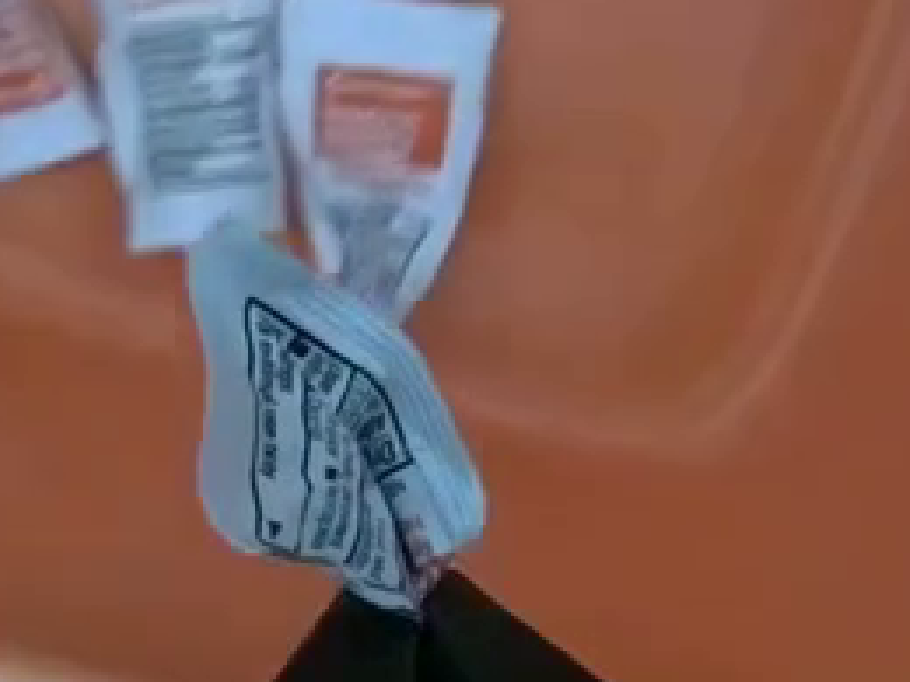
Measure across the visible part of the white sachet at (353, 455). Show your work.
Physical size ~ 3.0 cm
Edge pixels: (203, 363), (480, 533)
Size in the image = sqrt((480 - 203)**2 + (533 - 363)**2) = 325 px
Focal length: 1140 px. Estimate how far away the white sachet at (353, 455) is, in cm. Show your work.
Distance from the camera = focal length * physical size / size in the image = 1140 * 3.0 / 325 = 10.5 cm
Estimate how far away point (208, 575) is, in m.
0.148
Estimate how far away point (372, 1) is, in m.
0.163
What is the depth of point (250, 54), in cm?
16.6
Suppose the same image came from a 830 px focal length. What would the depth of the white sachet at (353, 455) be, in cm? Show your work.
Distance from the camera = focal length * physical size / size in the image = 830 * 3.0 / 325 = 7.7 cm
